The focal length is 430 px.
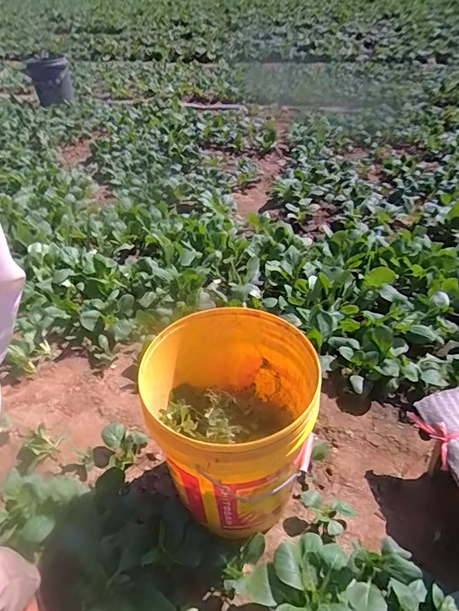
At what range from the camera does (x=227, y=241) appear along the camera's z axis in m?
1.560

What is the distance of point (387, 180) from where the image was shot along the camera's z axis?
7.459ft

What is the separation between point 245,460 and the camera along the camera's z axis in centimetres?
62.3

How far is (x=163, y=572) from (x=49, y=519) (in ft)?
0.795

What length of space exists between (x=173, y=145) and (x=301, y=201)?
87.4cm

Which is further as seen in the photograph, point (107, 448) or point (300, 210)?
point (300, 210)

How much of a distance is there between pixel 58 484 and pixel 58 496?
2.4cm

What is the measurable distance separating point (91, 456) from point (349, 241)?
108.2 cm

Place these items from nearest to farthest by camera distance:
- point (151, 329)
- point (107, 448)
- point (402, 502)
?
point (402, 502)
point (107, 448)
point (151, 329)

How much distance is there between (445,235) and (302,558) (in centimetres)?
144.8

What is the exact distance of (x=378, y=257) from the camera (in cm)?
146.9

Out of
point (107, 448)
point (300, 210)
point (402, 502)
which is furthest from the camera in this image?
point (300, 210)

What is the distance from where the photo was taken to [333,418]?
108.5 centimetres

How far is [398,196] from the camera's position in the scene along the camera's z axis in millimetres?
2090

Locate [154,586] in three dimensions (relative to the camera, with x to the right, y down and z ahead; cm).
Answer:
(-12.9, 48.7, 73.7)

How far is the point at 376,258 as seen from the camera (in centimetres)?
148.6

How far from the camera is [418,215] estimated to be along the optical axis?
1.889 meters

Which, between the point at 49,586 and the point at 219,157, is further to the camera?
the point at 219,157

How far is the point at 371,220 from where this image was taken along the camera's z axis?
6.147 ft

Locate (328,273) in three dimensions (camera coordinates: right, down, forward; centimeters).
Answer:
(31.0, -10.1, 133.7)

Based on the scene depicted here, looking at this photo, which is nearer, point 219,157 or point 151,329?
point 151,329

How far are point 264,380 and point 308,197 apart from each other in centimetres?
132.9

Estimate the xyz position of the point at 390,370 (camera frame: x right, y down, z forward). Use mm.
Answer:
(422, 171, 1115)
